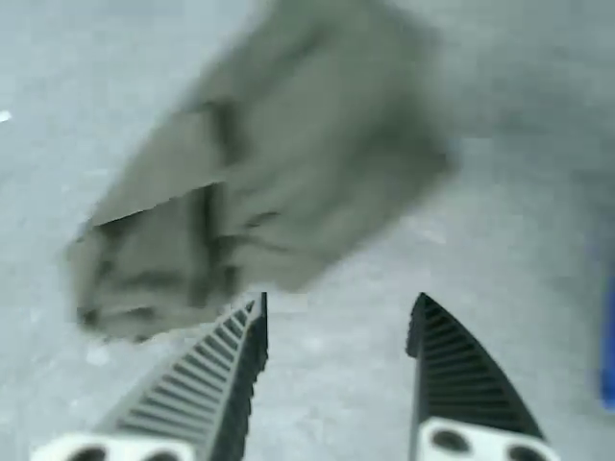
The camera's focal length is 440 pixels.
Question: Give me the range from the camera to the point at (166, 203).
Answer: Roughly 23.2 cm.

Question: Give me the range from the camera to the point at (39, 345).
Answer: Roughly 30.0 cm.

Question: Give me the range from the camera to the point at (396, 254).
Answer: Roughly 22.2 cm.

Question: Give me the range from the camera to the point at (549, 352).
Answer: Roughly 22.5 cm.

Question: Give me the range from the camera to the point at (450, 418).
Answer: Roughly 8.1 cm.

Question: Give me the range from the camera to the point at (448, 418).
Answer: Roughly 8.1 cm.

